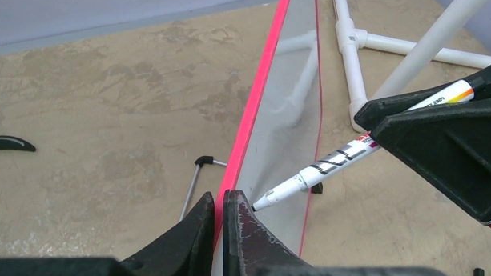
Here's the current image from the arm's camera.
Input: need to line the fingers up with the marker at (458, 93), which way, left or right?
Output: right
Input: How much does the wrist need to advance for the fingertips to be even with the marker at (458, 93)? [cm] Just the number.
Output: 4.4
